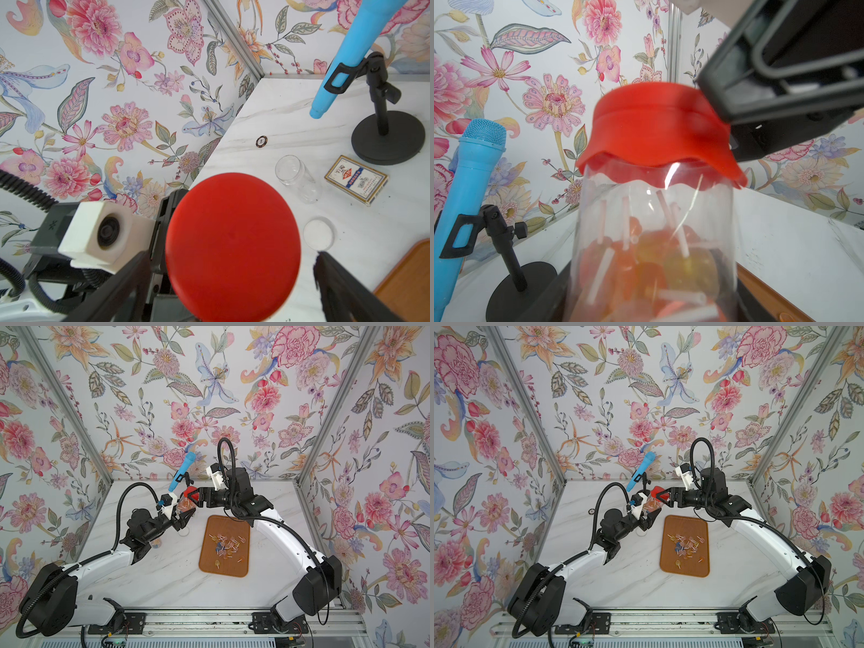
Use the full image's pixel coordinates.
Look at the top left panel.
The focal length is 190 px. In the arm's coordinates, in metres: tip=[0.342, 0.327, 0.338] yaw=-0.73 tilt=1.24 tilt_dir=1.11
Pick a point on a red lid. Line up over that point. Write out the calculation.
Red lid: at (232, 249)
Where the gripper would land: (233, 265)
Gap right in the picture ≈ 0.009 m
Gap up in the picture ≈ 0.003 m
Picture right, in the arm's axes = (cos(yaw), sin(yaw)) = (cos(-0.73), sin(-0.73)) = (0.745, -0.667)
Picture up, in the arm's axes = (-sin(yaw), cos(yaw)) = (0.667, 0.745)
Move = gap right × picture right + gap up × picture up = 0.009 × (0.745, -0.667) + 0.003 × (0.667, 0.745) = (0.009, -0.004) m
Goal = tip + move = (0.342, 0.327) + (0.009, -0.004) = (0.351, 0.323) m
Distance to move = √(0.009² + (-0.004)²) = 0.010 m
Already lined up (within 0.02 m)? 0.010 < 0.02, so yes
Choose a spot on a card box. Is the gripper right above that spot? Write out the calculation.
Card box: at (355, 179)
Where the gripper would land: (233, 265)
Gap right in the picture ≈ 0.070 m
Gap up in the picture ≈ 0.182 m
Picture right, in the arm's axes = (cos(yaw), sin(yaw)) = (cos(-0.73), sin(-0.73)) = (0.745, -0.667)
Picture up, in the arm's axes = (-sin(yaw), cos(yaw)) = (0.667, 0.745)
Move = gap right × picture right + gap up × picture up = 0.070 × (0.745, -0.667) + 0.182 × (0.667, 0.745) = (0.174, 0.089) m
Goal = tip + move = (0.342, 0.327) + (0.174, 0.089) = (0.516, 0.416) m
Distance to move = √(0.174² + 0.089²) = 0.195 m
Lined up (within 0.02 m)? 0.195 ≥ 0.02, so no
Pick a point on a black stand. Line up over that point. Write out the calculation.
Black stand: at (387, 137)
Where the gripper would land: (233, 265)
Gap right in the picture ≈ 0.147 m
Gap up in the picture ≈ 0.239 m
Picture right, in the arm's axes = (cos(yaw), sin(yaw)) = (cos(-0.73), sin(-0.73)) = (0.745, -0.667)
Picture up, in the arm's axes = (-sin(yaw), cos(yaw)) = (0.667, 0.745)
Move = gap right × picture right + gap up × picture up = 0.147 × (0.745, -0.667) + 0.239 × (0.667, 0.745) = (0.269, 0.080) m
Goal = tip + move = (0.342, 0.327) + (0.269, 0.080) = (0.611, 0.407) m
Distance to move = √(0.269² + 0.080²) = 0.281 m
Already lined up (within 0.02 m)? 0.281 ≥ 0.02, so no
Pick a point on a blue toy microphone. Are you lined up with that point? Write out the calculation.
Blue toy microphone: at (344, 57)
Where the gripper would land: (233, 265)
Gap right in the picture ≈ 0.113 m
Gap up in the picture ≈ 0.239 m
Picture right, in the arm's axes = (cos(yaw), sin(yaw)) = (cos(-0.73), sin(-0.73)) = (0.745, -0.667)
Picture up, in the arm's axes = (-sin(yaw), cos(yaw)) = (0.667, 0.745)
Move = gap right × picture right + gap up × picture up = 0.113 × (0.745, -0.667) + 0.239 × (0.667, 0.745) = (0.244, 0.103) m
Goal = tip + move = (0.342, 0.327) + (0.244, 0.103) = (0.586, 0.430) m
Distance to move = √(0.244² + 0.103²) = 0.265 m
Lined up (within 0.02 m)? 0.265 ≥ 0.02, so no
